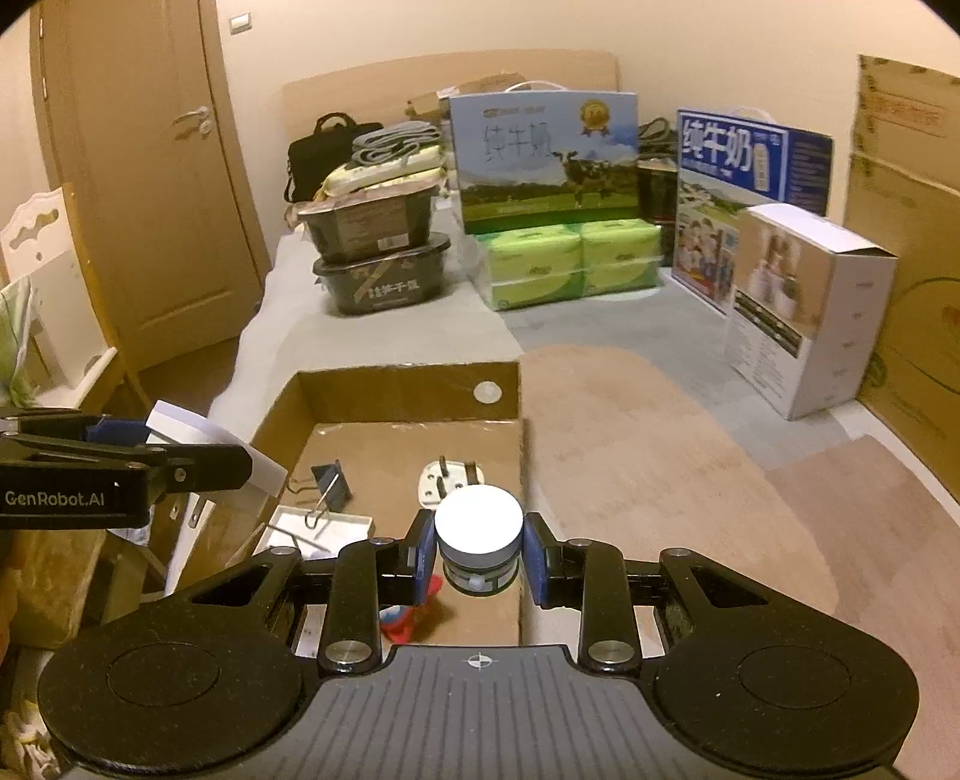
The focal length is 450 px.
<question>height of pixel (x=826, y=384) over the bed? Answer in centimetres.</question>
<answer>3.6 centimeters</answer>
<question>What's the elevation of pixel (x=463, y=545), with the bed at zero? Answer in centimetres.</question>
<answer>16.7 centimeters</answer>
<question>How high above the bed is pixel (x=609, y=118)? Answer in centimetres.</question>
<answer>25.4 centimeters</answer>
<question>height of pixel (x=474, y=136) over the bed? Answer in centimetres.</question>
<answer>23.5 centimeters</answer>
